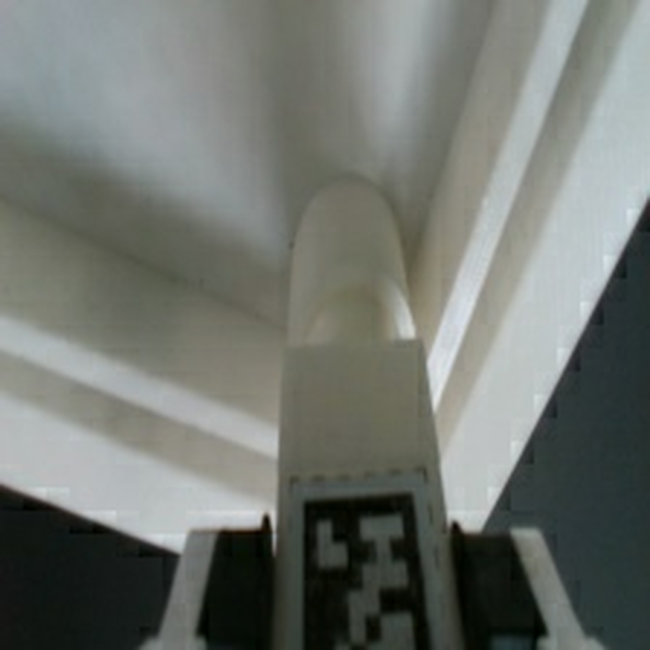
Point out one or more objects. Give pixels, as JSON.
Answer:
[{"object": "leg", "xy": [355, 349]}]

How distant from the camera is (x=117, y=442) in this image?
0.13m

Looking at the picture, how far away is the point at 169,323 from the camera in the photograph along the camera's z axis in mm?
137

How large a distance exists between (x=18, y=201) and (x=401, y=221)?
11.3 centimetres

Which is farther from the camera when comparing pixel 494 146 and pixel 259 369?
pixel 259 369

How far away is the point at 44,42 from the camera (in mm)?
119

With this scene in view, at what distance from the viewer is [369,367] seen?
8.5 cm

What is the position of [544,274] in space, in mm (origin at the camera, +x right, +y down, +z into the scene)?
(53, -6, 113)

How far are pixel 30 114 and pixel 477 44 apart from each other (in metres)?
0.12

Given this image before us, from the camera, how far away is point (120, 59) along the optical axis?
0.398 ft

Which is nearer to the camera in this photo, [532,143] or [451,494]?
[532,143]

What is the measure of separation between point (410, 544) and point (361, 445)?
12 mm

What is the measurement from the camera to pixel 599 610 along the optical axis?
21.5 cm

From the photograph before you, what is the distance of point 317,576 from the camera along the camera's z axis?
0.07 meters

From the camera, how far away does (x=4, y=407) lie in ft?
0.41

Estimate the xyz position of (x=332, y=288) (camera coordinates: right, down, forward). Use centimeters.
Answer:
(0.1, -0.5, 11.8)

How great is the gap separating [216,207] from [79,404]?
0.161 feet
